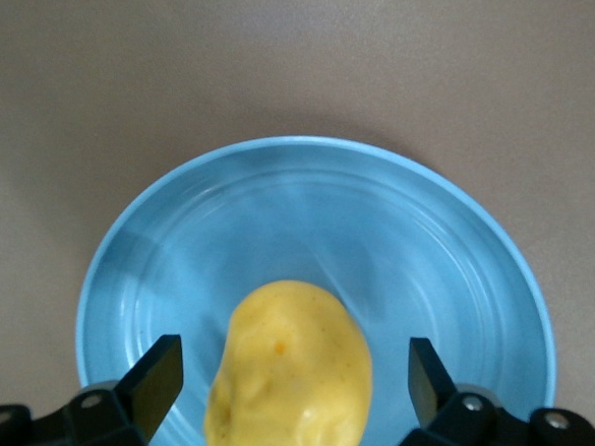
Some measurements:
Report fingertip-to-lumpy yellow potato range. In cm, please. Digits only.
3.4
